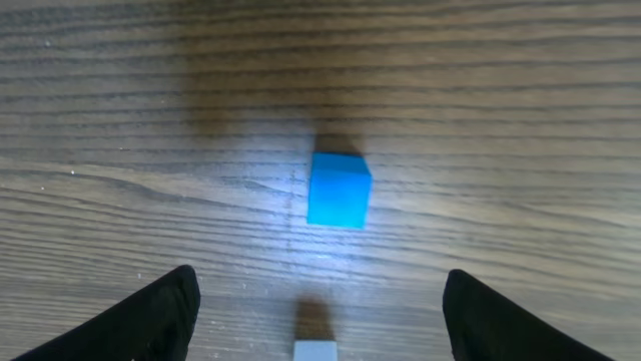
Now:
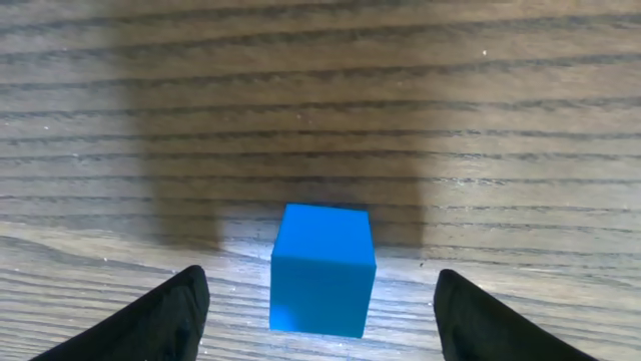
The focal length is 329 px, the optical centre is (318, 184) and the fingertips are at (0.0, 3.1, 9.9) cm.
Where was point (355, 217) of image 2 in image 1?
[356, 160]
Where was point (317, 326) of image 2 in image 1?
[338, 218]
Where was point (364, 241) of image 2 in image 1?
[364, 168]
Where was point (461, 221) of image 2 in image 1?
[424, 164]
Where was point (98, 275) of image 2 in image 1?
[177, 209]
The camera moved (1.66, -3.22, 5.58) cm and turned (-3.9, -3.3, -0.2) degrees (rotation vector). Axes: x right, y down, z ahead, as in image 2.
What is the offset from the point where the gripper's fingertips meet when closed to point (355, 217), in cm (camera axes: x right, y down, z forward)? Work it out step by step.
In image 1: (356, 160)
Lens distortion: small
With the camera's turn undone = (356, 160) rotated by (3.9, 3.3, 0.2) degrees = (376, 137)
Disparity in y = 137 - 217 = -80 px
Pixels from centre = 137 - 184 = -47 px
Depth = (focal length * move down - pixels from centre * move ahead) / disparity = (329 * (-3.22) - (-47) * 5.58) / (-80) = (-1059.38 - (-262.26)) / (-80) = -797.12 / (-80) = 10.0 cm
Right of the camera = (x - centre x) * depth / focal length = (355 - 318) * 10.0 / 329 = 1.1 cm
Down from the camera = (y - centre y) * depth / focal length = (217 - 184) * 10.0 / 329 = 1.0 cm
From the fingertips = (right, down, depth) - fingertips = (1.1, 1.0, 10.0) - (0.0, 3.1, 9.9) = (1.1, -2.1, 0.1) cm
Is that point where the fingertips would close? no
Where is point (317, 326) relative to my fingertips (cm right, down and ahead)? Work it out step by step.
In image 1: (338, 218)
Lens distortion: small
With the camera's turn undone = (338, 218) rotated by (3.9, 3.3, 0.2) degrees = (357, 196)
Disparity in y = 196 - 326 = -130 px
Pixels from centre = 196 - 184 = 12 px
Depth = (focal length * move down - pixels from centre * move ahead) / disparity = (329 * (-3.22) - 12 * 5.58) / (-130) = (-1059.38 - 66.96) / (-130) = -1126.34 / (-130) = 8.7 cm
Right of the camera = (x - centre x) * depth / focal length = (317 - 318) * 8.7 / 329 = 0.0 cm
Down from the camera = (y - centre y) * depth / focal length = (326 - 184) * 8.7 / 329 = 3.8 cm
From the fingertips = (right, down, depth) - fingertips = (0.0, 3.8, 8.7) - (0.0, 3.1, 9.9) = (0.0, 0.7, -1.2) cm
Is that point where the fingertips would close? yes
